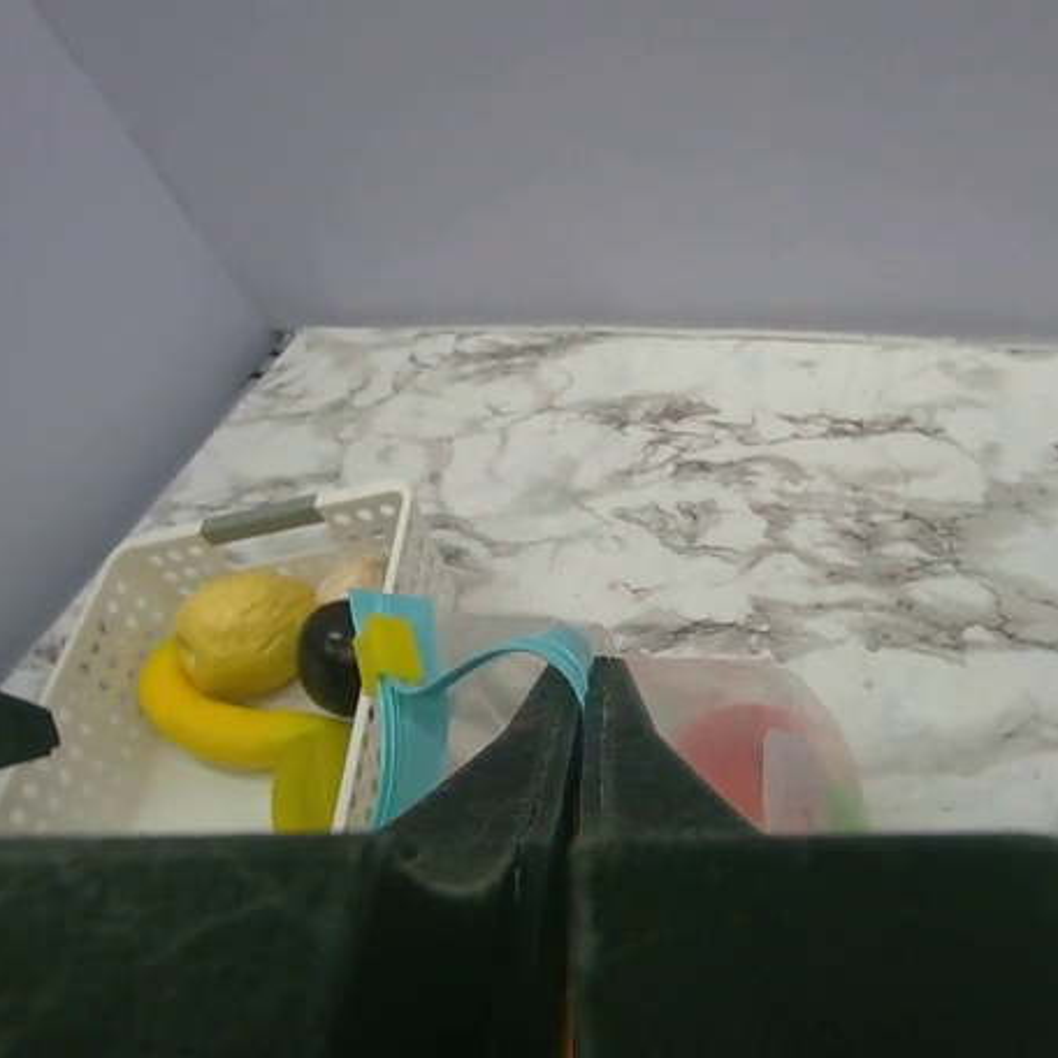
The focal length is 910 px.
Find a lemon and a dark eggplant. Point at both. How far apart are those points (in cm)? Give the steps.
Lemon: pixel (237, 625), depth ≈ 51.3 cm
Dark eggplant: pixel (325, 643), depth ≈ 48.3 cm
Gap in the image plane ≈ 6.1 cm
Depth gap = 51.3 - 48.3 = 3.0 cm
Distance = √(gap in the image plane² + depth gap²) = √(6.1² + 3.0²) = 6.8 cm
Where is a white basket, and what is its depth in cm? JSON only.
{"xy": [114, 776], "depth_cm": 51.8}
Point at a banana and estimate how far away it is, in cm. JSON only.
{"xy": [221, 732], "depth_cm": 50.6}
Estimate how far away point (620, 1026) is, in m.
0.03
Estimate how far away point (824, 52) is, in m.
0.47
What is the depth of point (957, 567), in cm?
47.4
